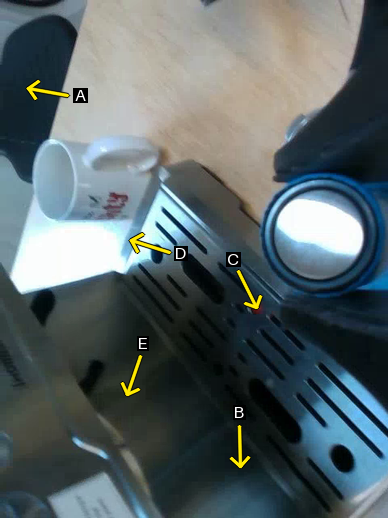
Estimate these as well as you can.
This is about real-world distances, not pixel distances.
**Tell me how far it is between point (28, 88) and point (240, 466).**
roughly 0.956m

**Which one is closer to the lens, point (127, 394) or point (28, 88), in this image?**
That would be point (127, 394).

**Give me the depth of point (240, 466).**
Around 0.363m.

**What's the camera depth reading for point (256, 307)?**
Roughly 0.372m.

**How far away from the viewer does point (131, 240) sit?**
About 0.473m.

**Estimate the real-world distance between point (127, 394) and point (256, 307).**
Approximately 0.118m.

